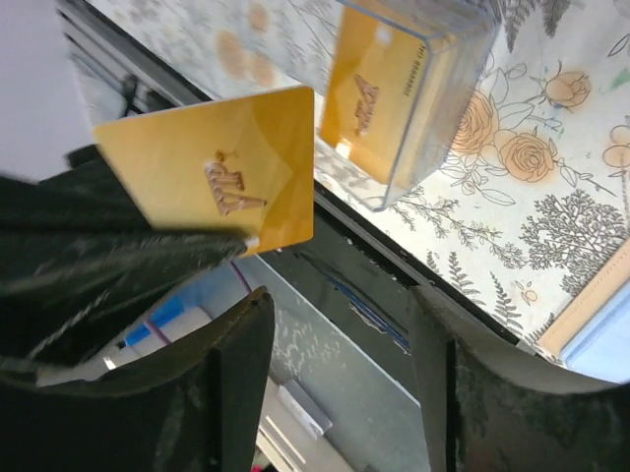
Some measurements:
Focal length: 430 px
1. From the camera, how far is the spot at (476, 136)?
A: 10.8 cm
B: 23.3 cm
B
2. Depth to the spot at (516, 67), please.
A: 20.1 cm
B: 11.7 cm
A
3. What's the distance from my viewpoint to the spot at (26, 290)?
A: 13.6 cm
B: 8.1 cm
A
4. depth of the spot at (460, 423)
A: 8.6 cm
B: 2.5 cm
C: 4.6 cm
D: 1.3 cm
A
5. Please report the distance between the lens and the spot at (608, 320).
A: 8.4 cm
B: 13.5 cm
C: 5.3 cm
D: 21.6 cm
D
